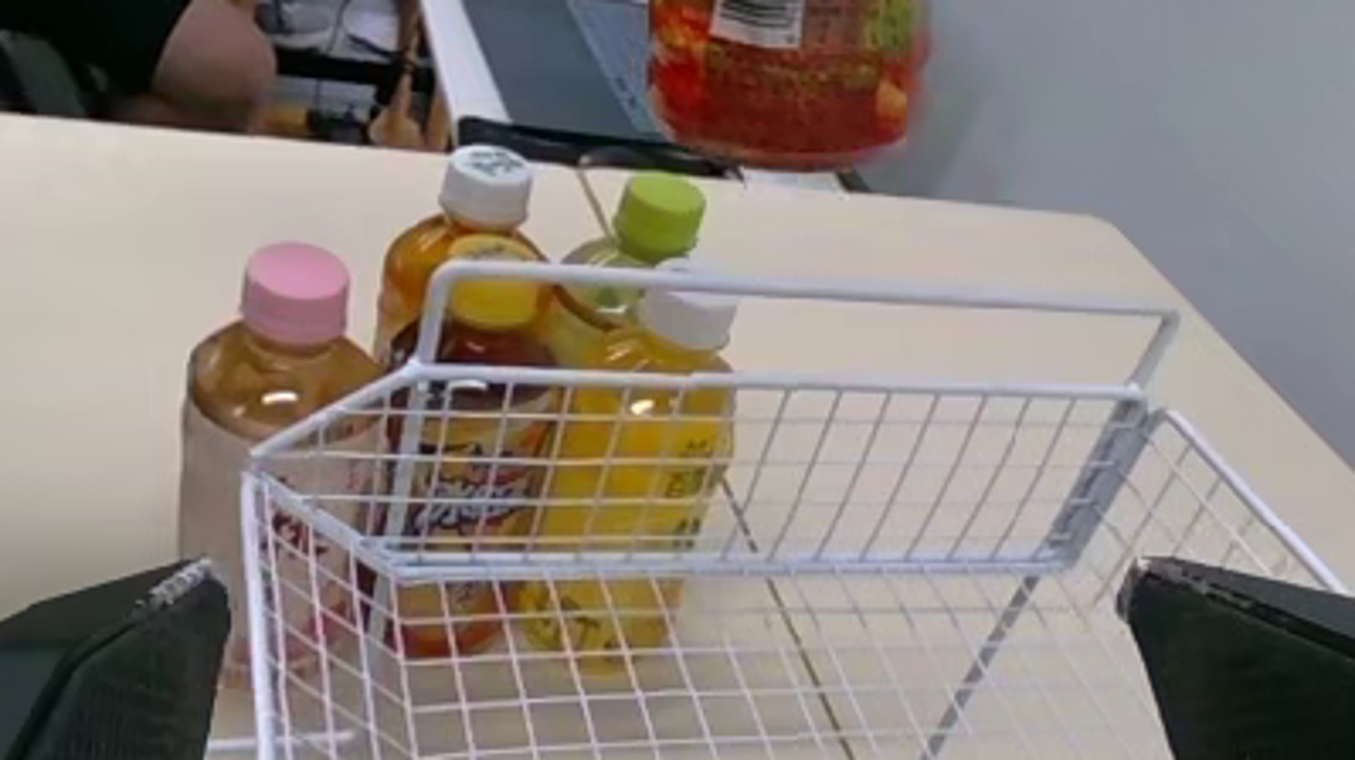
(1) Could you tell me the width of the pink cap at (297, 286) in m? Roughly is fine.
Solution: 0.03 metres
